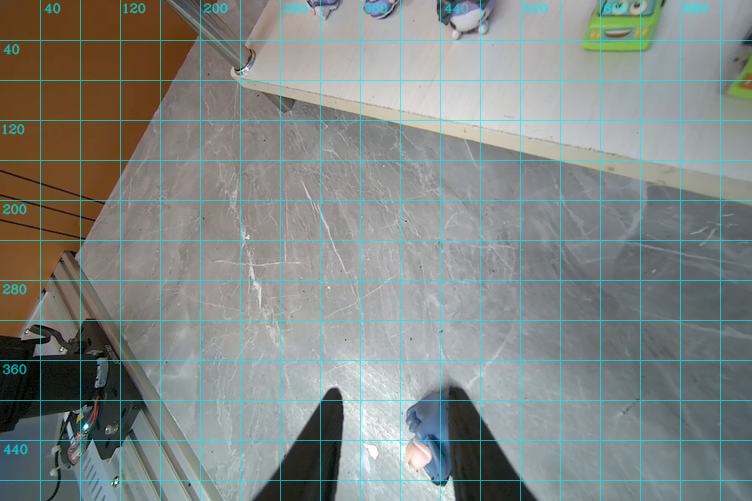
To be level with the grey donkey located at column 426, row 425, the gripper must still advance 5cm.
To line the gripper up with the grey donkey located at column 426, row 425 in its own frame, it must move 9cm down.
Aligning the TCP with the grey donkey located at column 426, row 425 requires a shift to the right.
